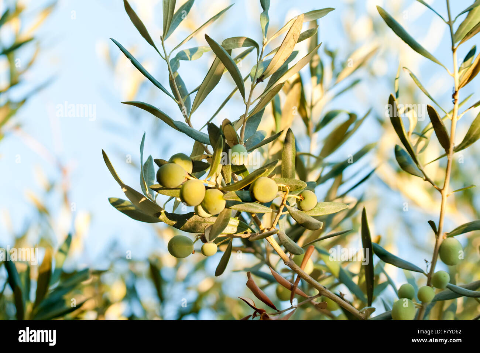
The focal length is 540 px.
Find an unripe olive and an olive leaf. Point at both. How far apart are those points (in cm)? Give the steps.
Unripe olive: pixel (264, 189), depth ≈ 32.0 cm
Olive leaf: pixel (367, 257), depth ≈ 37.8 cm
Offset in the image plane ≈ 8.8 cm
Depth offset = 37.8 − 32.0 = 5.8 cm
Straight-line distance = √(offset in the image plane² + depth offset²) = √(8.8² + 5.8²) = 10.5 cm
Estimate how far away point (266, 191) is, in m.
0.32
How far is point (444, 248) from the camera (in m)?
0.38
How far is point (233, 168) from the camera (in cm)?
34.9
